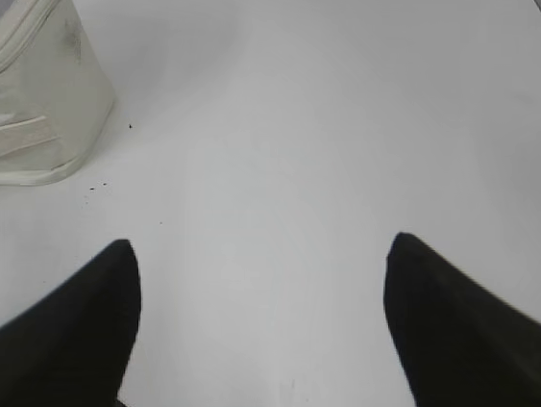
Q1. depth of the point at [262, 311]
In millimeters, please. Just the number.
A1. 362

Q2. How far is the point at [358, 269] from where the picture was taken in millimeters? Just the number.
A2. 376

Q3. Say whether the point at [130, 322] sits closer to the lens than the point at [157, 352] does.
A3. yep

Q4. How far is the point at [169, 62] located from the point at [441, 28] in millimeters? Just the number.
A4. 323

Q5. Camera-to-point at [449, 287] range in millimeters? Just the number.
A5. 92

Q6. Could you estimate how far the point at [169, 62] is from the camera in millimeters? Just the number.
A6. 548

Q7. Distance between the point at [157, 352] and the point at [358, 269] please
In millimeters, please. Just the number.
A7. 164

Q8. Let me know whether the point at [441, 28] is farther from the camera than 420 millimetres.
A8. yep

